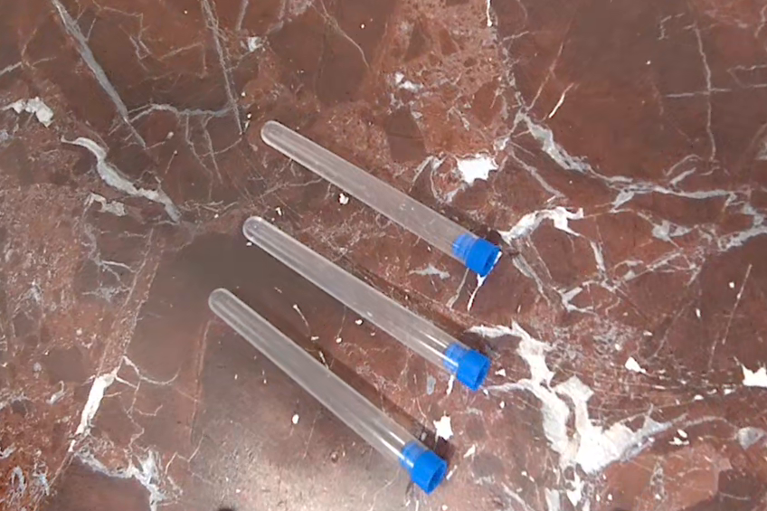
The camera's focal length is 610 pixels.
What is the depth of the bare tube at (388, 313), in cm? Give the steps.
True size ≈ 15.8 cm
Edge pixels: (247, 220), (484, 377)
Size in pixels = √((484 - 247)² + (377 - 220)²) = 284 px
Depth = focal length × true size / size in pixels = 610 × 15.8 / 284 = 33.9 cm
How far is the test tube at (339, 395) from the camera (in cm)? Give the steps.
True size ≈ 16.1 cm
Edge pixels: (216, 290), (440, 481)
Size in pixels = √((440 - 216)² + (481 - 290)²) = 294 px
Depth = focal length × true size / size in pixels = 610 × 16.1 / 294 = 33.4 cm
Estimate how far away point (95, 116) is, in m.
0.431
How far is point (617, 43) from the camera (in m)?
0.317
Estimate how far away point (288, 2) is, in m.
0.395
